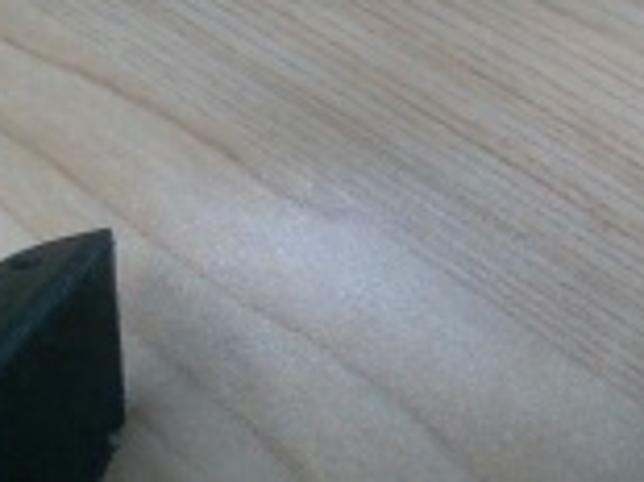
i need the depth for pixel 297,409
Close to 4 in.
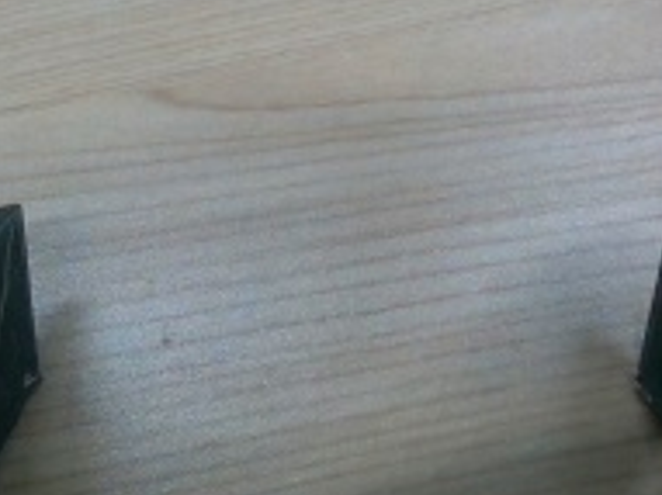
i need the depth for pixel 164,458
Close to 4 in.
